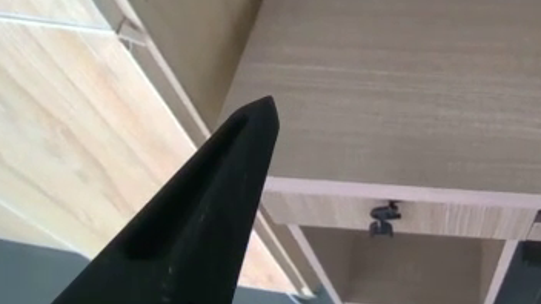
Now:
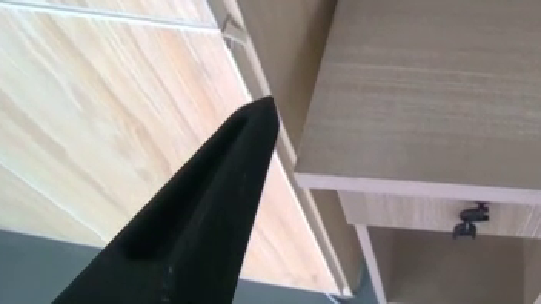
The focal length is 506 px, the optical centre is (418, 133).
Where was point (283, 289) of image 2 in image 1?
[246, 290]
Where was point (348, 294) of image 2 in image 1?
[308, 294]
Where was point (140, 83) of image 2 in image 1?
[53, 85]
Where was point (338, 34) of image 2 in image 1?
[260, 35]
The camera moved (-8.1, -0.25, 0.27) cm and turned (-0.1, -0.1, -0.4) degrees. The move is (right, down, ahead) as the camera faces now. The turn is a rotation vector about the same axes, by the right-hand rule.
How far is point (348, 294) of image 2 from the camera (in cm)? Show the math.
Match in image 1: (308, 294)
Lens distortion: small
With the camera's turn undone = (308, 294) rotated by (0.1, 0.1, 0.4) degrees = (308, 292)
Disparity in x = 308 - 348 = -40 px
Pixels from centre = 308 - 418 = -110 px
Depth = (focal length * move right - pixels from centre * move ahead) / disparity = (506 * (-8.1) - (-110) * 0.27) / (-40) = (-4098.6 - (-29.7)) / (-40) = -4068.9 / (-40) = 101.7 cm
